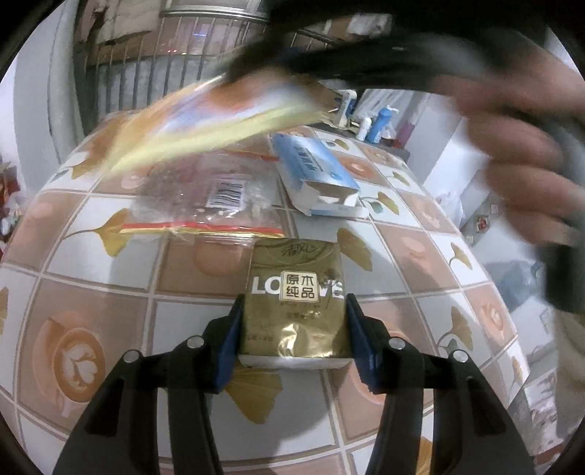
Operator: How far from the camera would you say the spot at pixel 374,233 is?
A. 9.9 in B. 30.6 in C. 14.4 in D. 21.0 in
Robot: A
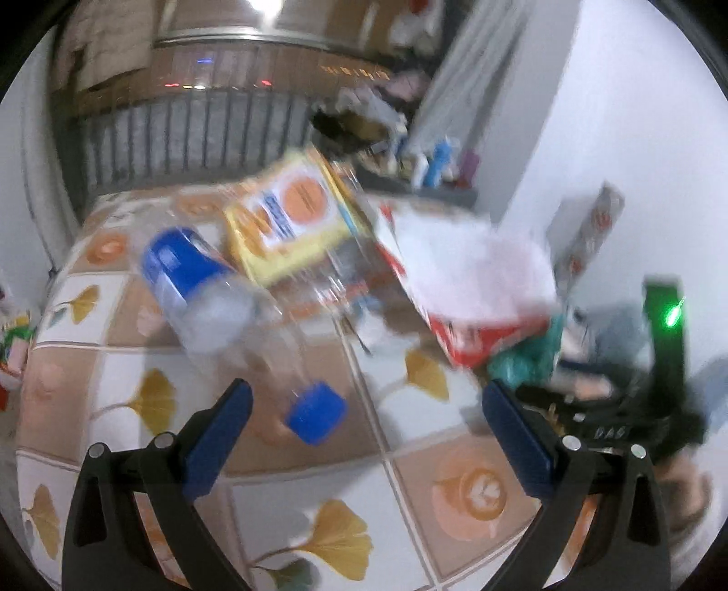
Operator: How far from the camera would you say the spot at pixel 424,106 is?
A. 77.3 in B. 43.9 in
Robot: B
